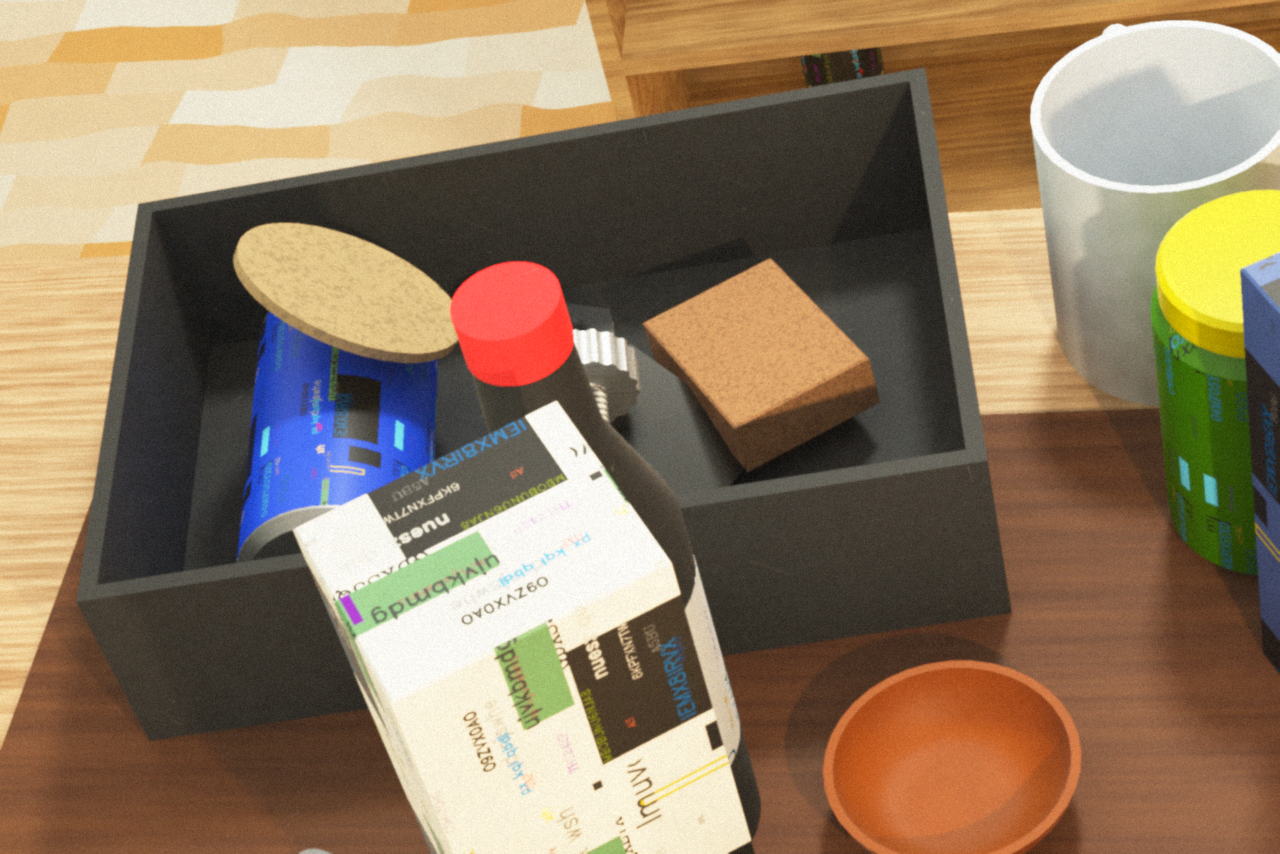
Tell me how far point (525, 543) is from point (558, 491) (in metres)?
0.018

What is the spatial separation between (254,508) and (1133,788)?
1.008 feet

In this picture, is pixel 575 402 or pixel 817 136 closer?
pixel 575 402

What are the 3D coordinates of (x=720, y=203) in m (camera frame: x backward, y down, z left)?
(-1.049, -0.085, -0.030)

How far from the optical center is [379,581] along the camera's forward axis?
2.200ft

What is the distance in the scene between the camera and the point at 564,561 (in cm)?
66.3

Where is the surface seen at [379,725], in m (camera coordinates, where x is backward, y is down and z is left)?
(-0.732, 0.079, 0.069)

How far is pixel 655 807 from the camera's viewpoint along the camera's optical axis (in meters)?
0.710

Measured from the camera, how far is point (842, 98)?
101.4 centimetres

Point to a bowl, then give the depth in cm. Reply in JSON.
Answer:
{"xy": [952, 762], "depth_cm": 88.2}

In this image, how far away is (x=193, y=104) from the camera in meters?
2.815

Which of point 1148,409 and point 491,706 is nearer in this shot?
point 491,706

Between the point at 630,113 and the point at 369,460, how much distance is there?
1.430m

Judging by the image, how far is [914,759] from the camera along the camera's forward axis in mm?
886

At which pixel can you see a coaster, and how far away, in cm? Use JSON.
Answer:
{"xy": [346, 292], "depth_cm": 98.1}

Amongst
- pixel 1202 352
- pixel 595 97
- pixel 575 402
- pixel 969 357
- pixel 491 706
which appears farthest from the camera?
pixel 595 97

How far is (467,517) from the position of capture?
680 millimetres

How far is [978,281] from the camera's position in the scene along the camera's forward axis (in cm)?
104.2

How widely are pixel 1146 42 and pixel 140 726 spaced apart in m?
0.425
